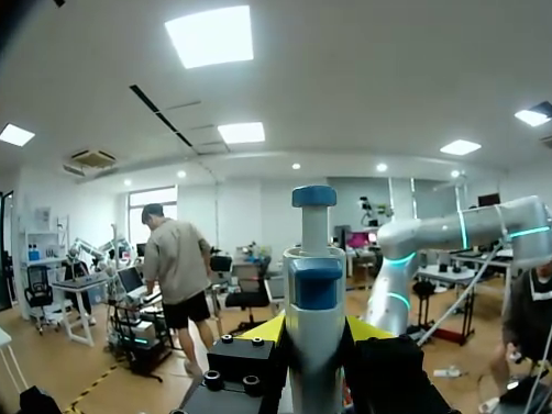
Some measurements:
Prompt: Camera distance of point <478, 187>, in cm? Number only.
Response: 462.7

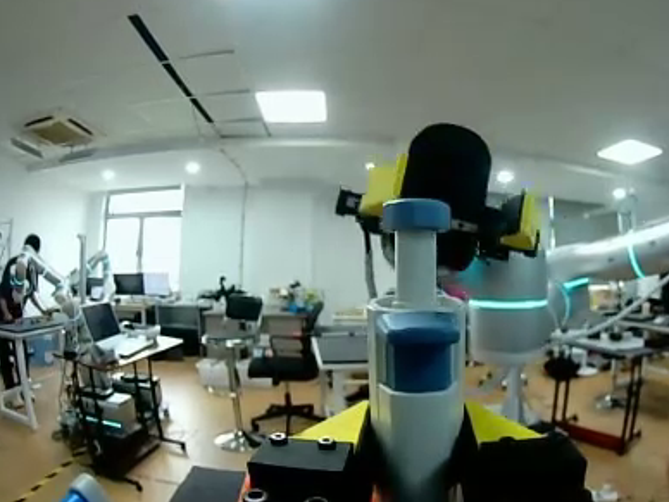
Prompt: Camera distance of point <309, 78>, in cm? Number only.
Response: 264.3

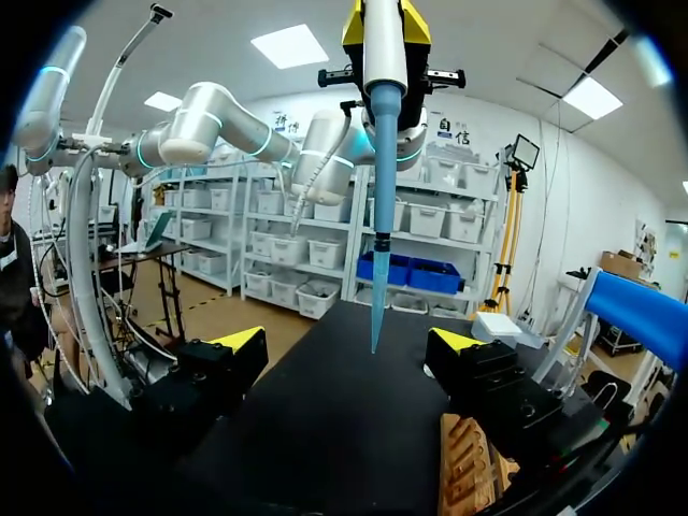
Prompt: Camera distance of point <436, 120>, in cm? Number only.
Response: 203.5

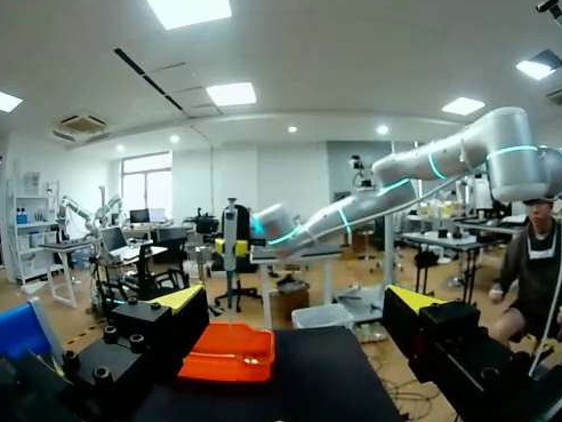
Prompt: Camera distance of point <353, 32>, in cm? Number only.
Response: 170.0

